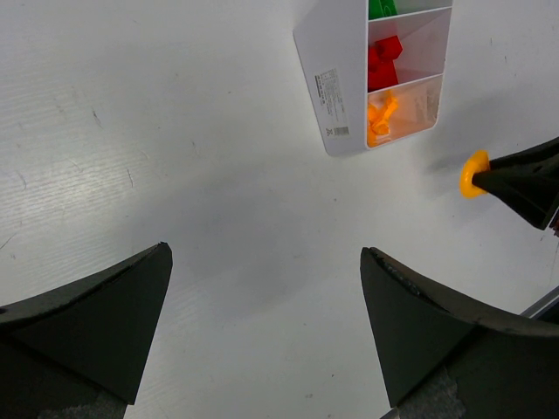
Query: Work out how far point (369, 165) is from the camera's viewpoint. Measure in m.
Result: 0.40 m, roughly.
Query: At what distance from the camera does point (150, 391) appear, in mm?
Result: 320 mm.
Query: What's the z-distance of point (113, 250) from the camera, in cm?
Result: The camera is 30 cm from point (113, 250).
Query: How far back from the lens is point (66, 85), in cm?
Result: Depth: 28 cm.
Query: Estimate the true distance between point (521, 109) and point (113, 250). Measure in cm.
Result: Estimated: 57 cm.
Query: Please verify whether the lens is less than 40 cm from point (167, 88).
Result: yes
